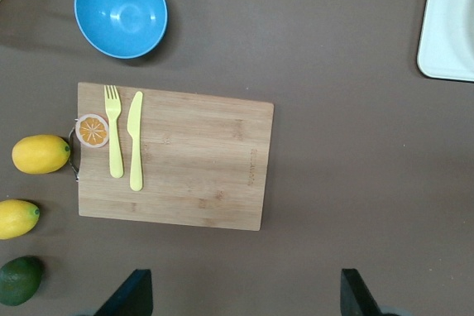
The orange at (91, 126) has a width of 56mm.
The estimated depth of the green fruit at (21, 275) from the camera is 553mm.
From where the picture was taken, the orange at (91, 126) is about 540mm away.
